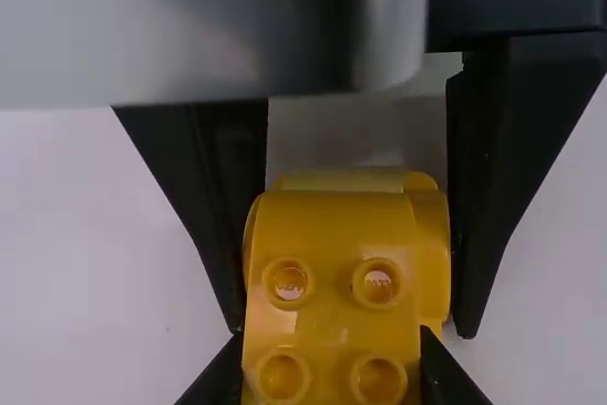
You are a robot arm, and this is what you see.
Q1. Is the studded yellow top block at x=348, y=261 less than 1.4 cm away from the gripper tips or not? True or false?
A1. False.

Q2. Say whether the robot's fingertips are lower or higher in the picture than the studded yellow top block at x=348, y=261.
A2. Lower.

